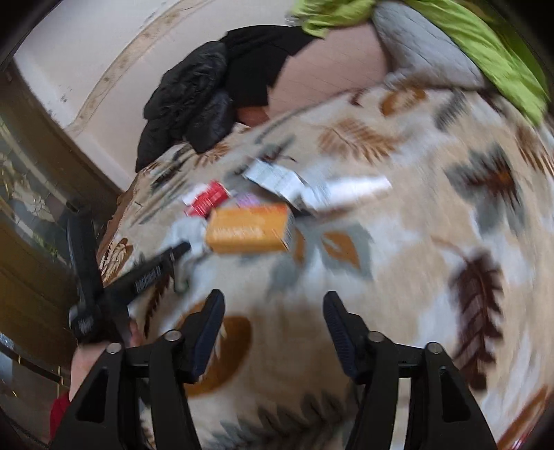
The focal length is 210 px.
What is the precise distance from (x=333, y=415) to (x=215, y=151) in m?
0.548

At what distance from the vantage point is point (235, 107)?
503mm

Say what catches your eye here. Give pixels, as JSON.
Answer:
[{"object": "dark wooden cabinet", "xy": [31, 215]}]

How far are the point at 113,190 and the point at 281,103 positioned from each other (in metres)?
1.023

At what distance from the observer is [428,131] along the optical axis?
0.208m

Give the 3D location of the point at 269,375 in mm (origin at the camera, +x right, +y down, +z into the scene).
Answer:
(-3, 114, 152)

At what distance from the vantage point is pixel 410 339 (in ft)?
0.395

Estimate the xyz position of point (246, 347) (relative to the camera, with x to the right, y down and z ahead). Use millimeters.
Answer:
(-24, 100, 178)

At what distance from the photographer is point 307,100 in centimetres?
47.6

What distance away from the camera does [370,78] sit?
1.315 feet

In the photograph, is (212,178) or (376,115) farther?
(212,178)

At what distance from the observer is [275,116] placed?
519 mm

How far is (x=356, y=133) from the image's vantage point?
0.290 m

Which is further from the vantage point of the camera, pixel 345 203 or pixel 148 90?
pixel 148 90

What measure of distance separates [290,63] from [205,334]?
0.606 metres

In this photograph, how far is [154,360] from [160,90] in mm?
766

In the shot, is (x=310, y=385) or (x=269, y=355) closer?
(x=310, y=385)

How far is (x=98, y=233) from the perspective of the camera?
83.0cm
